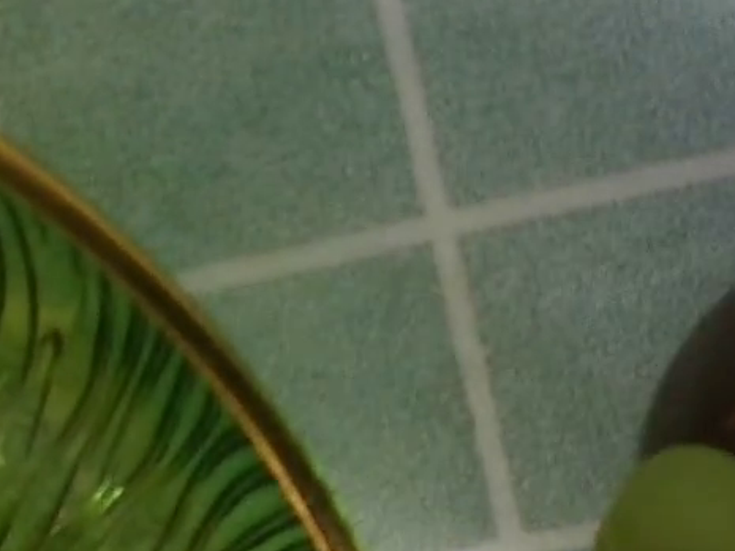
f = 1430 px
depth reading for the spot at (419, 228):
170 mm
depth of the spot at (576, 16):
164 mm
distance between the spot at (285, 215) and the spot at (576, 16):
41 mm
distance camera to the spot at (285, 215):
172 mm
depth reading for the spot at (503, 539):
176 mm
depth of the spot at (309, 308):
174 mm
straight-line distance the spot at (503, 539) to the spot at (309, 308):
38 mm
